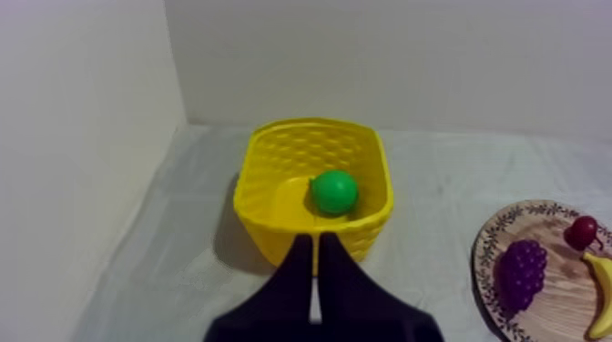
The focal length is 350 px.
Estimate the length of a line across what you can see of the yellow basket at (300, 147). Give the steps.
True size ≈ 19.7 cm
Opposite edges: (238, 180), (391, 208)
Size in pixels = √((391 − 238)² + (208 − 180)²) = 156 px
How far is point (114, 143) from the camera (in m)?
0.482
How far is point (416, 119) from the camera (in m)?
0.711
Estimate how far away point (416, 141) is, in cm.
69.9
